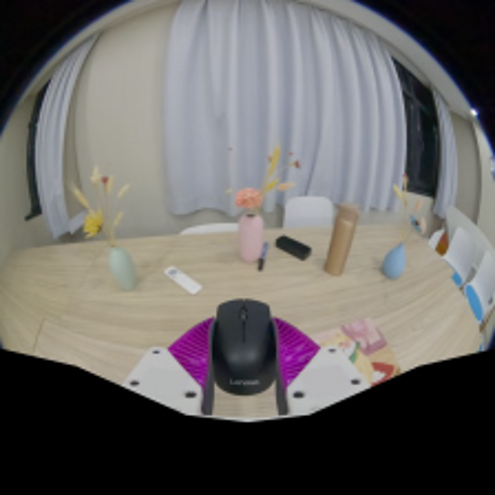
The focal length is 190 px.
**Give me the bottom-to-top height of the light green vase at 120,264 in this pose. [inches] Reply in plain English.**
It stands 5.3 inches high.

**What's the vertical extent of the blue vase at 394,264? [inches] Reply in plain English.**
It's 4.4 inches tall.

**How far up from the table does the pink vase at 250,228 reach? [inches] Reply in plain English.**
I'd say 5.8 inches.

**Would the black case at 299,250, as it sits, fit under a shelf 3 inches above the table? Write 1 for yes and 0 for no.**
1

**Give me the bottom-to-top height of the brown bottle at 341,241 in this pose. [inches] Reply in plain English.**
I'd say 8.4 inches.

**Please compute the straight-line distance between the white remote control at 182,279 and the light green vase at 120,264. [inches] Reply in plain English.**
About 7.1 inches apart.

